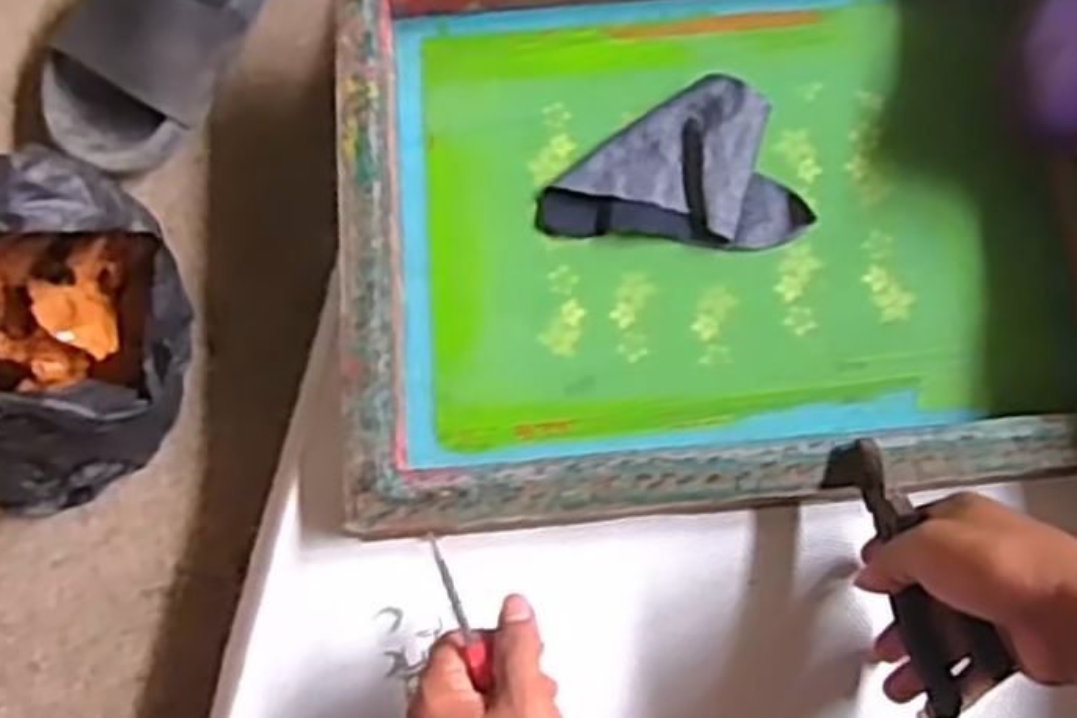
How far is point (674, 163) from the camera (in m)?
0.685
